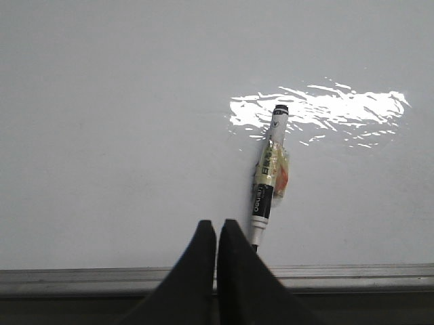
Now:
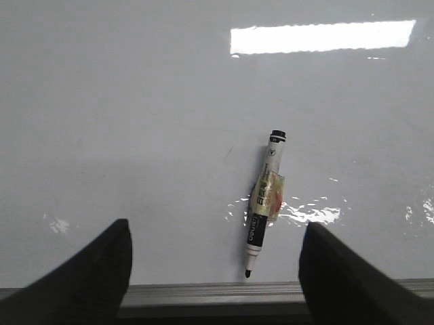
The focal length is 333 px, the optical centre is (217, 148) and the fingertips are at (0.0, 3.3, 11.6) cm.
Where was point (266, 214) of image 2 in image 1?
[272, 184]
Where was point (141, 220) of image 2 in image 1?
[141, 198]
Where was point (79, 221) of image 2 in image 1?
[75, 199]
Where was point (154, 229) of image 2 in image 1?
[154, 208]
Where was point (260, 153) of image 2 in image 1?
[263, 133]
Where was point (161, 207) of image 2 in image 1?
[162, 185]
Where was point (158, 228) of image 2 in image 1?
[158, 206]
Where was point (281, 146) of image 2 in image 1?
[284, 118]
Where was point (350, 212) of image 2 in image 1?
[360, 191]
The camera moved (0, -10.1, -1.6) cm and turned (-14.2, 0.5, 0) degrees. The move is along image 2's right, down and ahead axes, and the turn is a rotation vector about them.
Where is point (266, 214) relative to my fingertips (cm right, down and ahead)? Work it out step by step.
Same point in image 1: (272, 184)
Lens distortion: small
With the camera's turn undone = (272, 184) rotated by (14.2, -0.5, 0) degrees = (269, 101)
Parallax in y = 101 - 214 = -113 px
Pixels from centre = 101 - 148 = -47 px
Depth = (focal length * move down - pixels from centre * move ahead) / parallax = (333 * (-10.1) - (-47) * (-1.6)) / (-113) = (-3363.3 - 75.2) / (-113) = -3438.5 / (-113) = 30.4 cm
Right of the camera = (x - centre x) * depth / focal length = (266 - 217) * 30.4 / 333 = 4.5 cm
Down from the camera = (y - centre y) * depth / focal length = (214 - 148) * 30.4 / 333 = 6.0 cm
Offset = (right, down, depth) - fingertips = (4.5, 6.0, 30.4) - (0.0, 3.3, 11.6) = (4.5, 2.7, 18.8) cm
Between the fingers? no
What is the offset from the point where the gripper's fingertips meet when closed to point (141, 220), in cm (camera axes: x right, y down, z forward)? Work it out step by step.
Same point in image 1: (141, 198)
Lens distortion: small
With the camera's turn undone = (141, 198) rotated by (14.2, -0.5, 0) degrees = (138, 115)
Parallax in y = 115 - 220 = -105 px
Pixels from centre = 115 - 148 = -33 px
Depth = (focal length * move down - pixels from centre * move ahead) / parallax = (333 * (-10.1) - (-33) * (-1.6)) / (-105) = (-3363.3 - 52.8) / (-105) = -3416.1 / (-105) = 32.5 cm
Right of the camera = (x - centre x) * depth / focal length = (141 - 217) * 32.5 / 333 = -7.4 cm
Down from the camera = (y - centre y) * depth / focal length = (220 - 148) * 32.5 / 333 = 7.0 cm
Offset = (right, down, depth) - fingertips = (-7.4, 7.0, 32.5) - (0.0, 3.3, 11.6) = (-7.4, 3.7, 20.9) cm
Between the fingers? no
